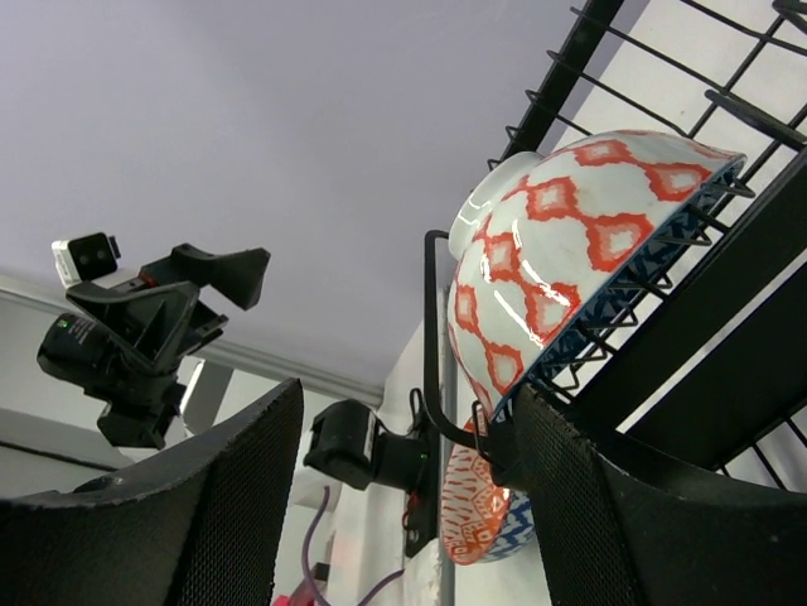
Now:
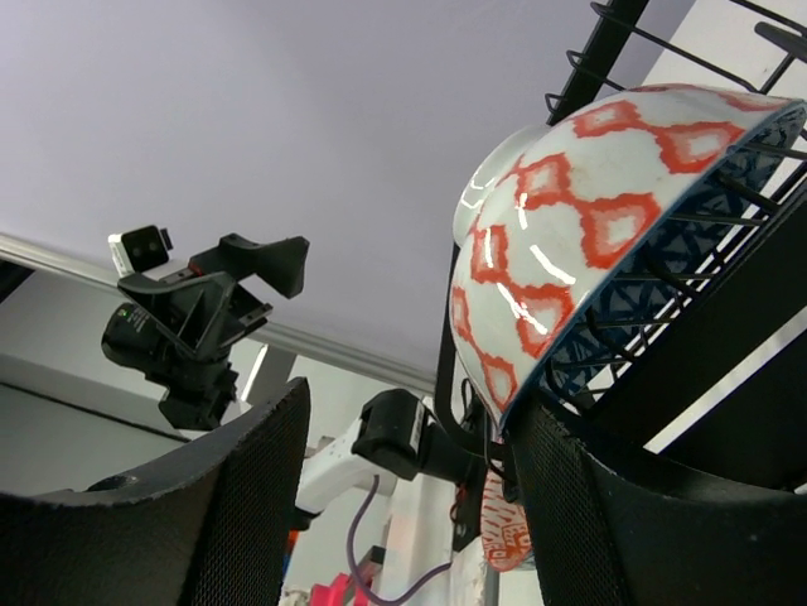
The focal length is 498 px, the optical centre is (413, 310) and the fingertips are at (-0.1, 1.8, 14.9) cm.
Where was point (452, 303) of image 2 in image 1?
[456, 300]
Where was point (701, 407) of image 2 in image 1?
[643, 408]
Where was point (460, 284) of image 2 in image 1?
[468, 283]
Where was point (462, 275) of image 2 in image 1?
[470, 275]
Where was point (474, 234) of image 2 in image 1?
[484, 239]
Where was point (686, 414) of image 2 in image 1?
[635, 414]
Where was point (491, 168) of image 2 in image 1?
[489, 188]
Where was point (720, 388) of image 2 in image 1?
[659, 393]
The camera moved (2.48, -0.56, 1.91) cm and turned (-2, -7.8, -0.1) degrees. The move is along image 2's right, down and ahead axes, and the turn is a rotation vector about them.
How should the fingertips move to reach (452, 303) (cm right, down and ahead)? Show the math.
Match in image 1: (456, 300)
Lens distortion: small
Without the rotation = (456, 300) rotated by (2, 7.8, 0.1) degrees = (526, 282)
Parallax in x = 526 − 452 = 74 px
Pixels from centre = 526 − 413 = 113 px
Depth = (focal length × move right − pixels from centre × move ahead) ÷ parallax = (498 × 2.48 − 113 × 1.91) ÷ 74 = (1235.04 − 215.83) ÷ 74 = 1019.21 ÷ 74 = 13.8 cm
Right of the camera = (x − centre x) × depth ÷ focal length = (452 − 413) × 13.8 ÷ 498 = 1.1 cm
Down from the camera = (y − centre y) × depth ÷ focal length = (303 − 310) × 13.8 ÷ 498 = -0.2 cm
Offset = (right, down, depth) − fingertips = (1.1, -0.2, 13.8) − (-0.1, 1.8, 14.9) = (1.2, -2.0, -1.1) cm
Between the fingers? no
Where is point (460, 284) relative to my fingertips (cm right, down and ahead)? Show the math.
Match in image 1: (468, 283)
Lens distortion: small
Without the rotation = (468, 283) rotated by (2, 7.8, 0.1) degrees = (538, 265)
Parallax in x = 538 − 460 = 78 px
Pixels from centre = 538 − 413 = 125 px
Depth = (focal length × move right − pixels from centre × move ahead) ÷ parallax = (498 × 2.48 − 125 × 1.91) ÷ 78 = (1235.04 − 238.75) ÷ 78 = 996.29 ÷ 78 = 12.8 cm
Right of the camera = (x − centre x) × depth ÷ focal length = (460 − 413) × 12.8 ÷ 498 = 1.2 cm
Down from the camera = (y − centre y) × depth ÷ focal length = (284 − 310) × 12.8 ÷ 498 = -0.7 cm
Offset = (right, down, depth) − fingertips = (1.2, -0.7, 12.8) − (-0.1, 1.8, 14.9) = (1.3, -2.5, -2.1) cm
Between the fingers? no
